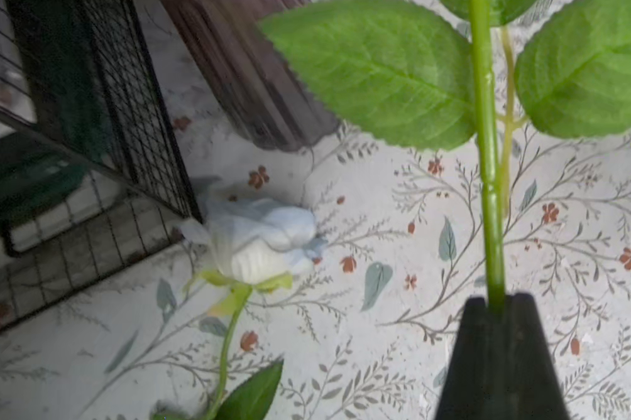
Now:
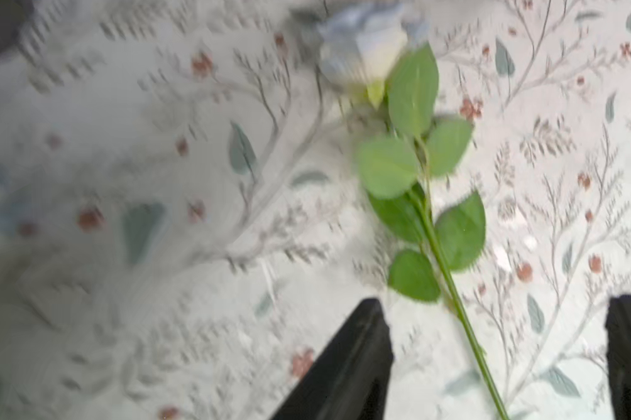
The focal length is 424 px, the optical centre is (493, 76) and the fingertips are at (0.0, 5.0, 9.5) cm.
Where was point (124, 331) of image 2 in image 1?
[352, 359]
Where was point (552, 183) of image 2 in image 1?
out of view
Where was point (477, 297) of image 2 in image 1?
out of view
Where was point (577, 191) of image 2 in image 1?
out of view
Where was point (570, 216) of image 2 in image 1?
out of view
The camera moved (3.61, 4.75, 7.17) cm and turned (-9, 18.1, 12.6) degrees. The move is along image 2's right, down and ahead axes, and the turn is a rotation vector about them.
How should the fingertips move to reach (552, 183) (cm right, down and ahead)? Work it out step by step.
Same point in image 1: out of view, so can't triangulate
Depth: about 32.9 cm
Right of the camera: about 4.6 cm
Down from the camera: about 7.7 cm
From the fingertips = (right, down, depth) - fingertips = (4.6, 7.7, 32.9) - (0.0, 5.0, 9.5) = (4.6, 2.7, 23.4) cm
If I closed now, would that point be between the fingertips? no
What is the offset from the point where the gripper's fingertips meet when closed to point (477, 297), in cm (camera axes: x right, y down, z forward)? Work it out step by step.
Same point in image 1: out of view, so can't triangulate
Depth: about 28.4 cm
Right of the camera: about -1.1 cm
Down from the camera: about 13.9 cm
From the fingertips = (right, down, depth) - fingertips = (-1.1, 13.9, 28.4) - (0.0, 5.0, 9.5) = (-1.1, 8.9, 18.9) cm
If I closed now, would that point be between the fingertips? no
